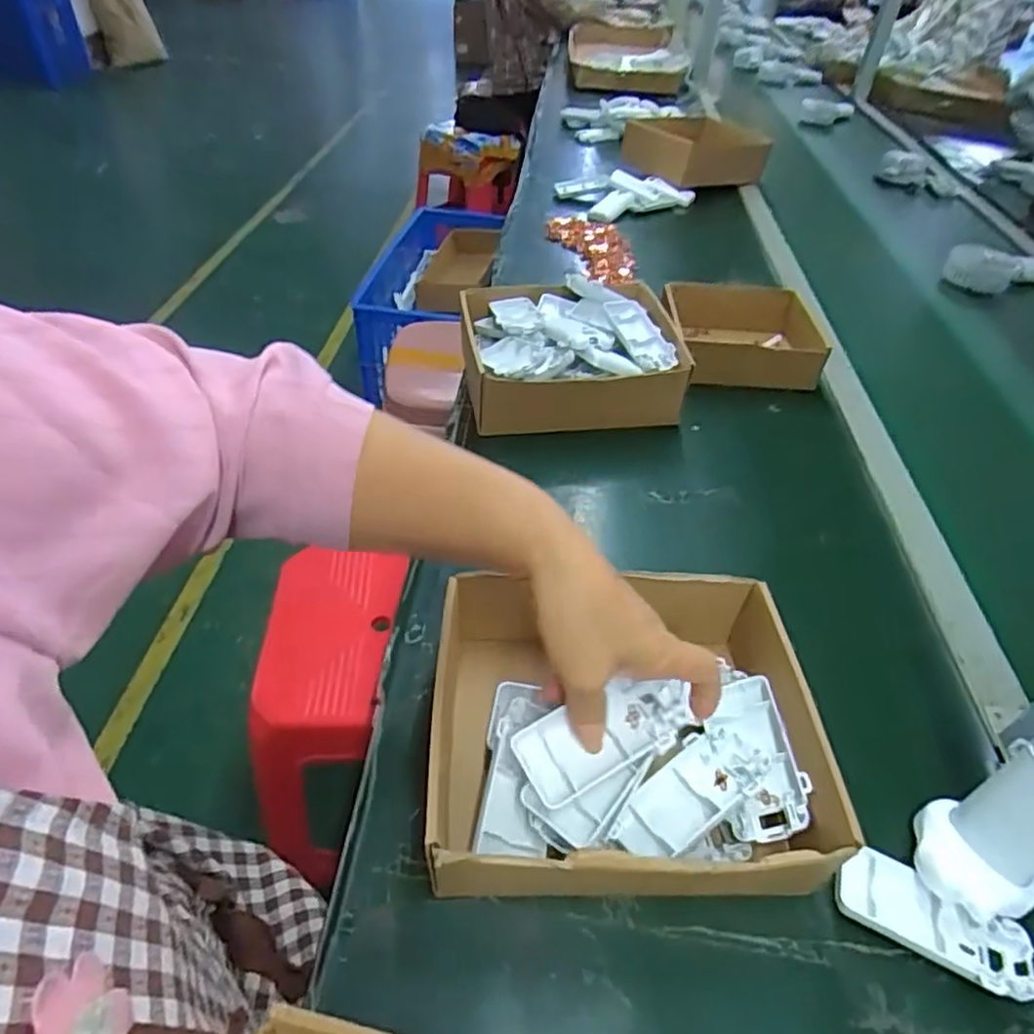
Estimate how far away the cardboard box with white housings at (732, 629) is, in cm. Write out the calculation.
Edge pixels: (425, 807), (854, 807)
Actual span ≈ 25.7 cm
Span in pixels = 854 - 425 = 429 px
Focal length ≈ 670 px
Depth = focal length · actual span / span in pixels = 670 · 25.7 / 429 = 40.1 cm
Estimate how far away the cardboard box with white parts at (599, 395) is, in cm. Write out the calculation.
Edge pixels: (464, 370), (692, 358)
Actual span ≈ 24.0 cm
Span in pixels = √((692 - 464)² + (370 - 358)²) = 228 px
Depth = focal length · actual span / span in pixels = 670 · 24.0 / 228 = 70.5 cm
